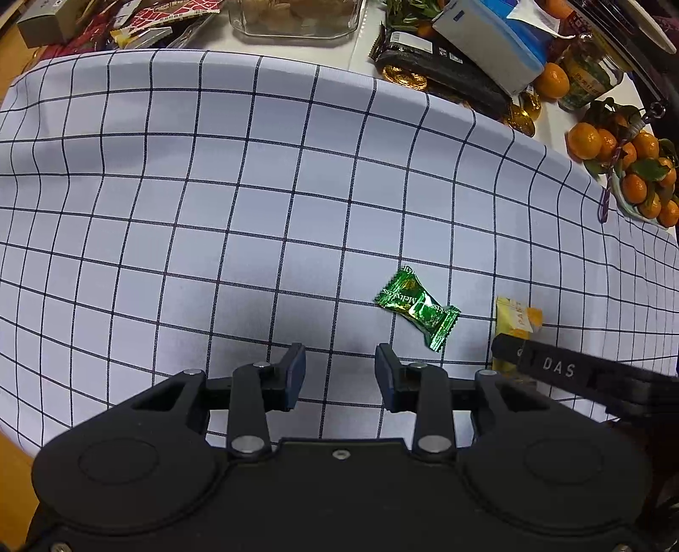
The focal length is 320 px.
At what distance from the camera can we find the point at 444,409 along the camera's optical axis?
72 mm

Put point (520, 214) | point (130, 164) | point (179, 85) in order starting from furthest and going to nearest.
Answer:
point (520, 214) > point (130, 164) > point (179, 85)

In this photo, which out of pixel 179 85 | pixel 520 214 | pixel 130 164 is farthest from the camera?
pixel 520 214

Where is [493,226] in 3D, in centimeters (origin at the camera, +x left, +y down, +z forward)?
(-12.8, -4.2, 24.6)

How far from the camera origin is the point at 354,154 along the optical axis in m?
0.231

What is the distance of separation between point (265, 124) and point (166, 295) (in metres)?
0.142

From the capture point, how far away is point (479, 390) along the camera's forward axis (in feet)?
0.276

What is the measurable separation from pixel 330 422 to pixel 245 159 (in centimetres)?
20.1

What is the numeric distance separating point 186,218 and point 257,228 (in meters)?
0.055

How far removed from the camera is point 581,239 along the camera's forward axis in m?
0.264

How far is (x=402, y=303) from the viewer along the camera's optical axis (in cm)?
21.3

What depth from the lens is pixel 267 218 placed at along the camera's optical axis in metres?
0.217

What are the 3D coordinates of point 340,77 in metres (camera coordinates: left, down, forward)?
(0.002, -0.142, 0.193)

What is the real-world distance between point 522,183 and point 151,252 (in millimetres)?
317

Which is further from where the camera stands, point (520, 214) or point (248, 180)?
point (520, 214)

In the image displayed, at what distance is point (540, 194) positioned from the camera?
10.07 inches

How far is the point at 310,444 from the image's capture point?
0.061m

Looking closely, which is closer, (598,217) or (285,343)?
(285,343)

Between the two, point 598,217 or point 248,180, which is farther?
point 598,217

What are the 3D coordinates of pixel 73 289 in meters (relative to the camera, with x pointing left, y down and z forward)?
(0.214, 0.010, 0.184)

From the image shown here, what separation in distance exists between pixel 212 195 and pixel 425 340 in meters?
0.187

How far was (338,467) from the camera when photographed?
0.177 ft

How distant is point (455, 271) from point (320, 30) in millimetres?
246
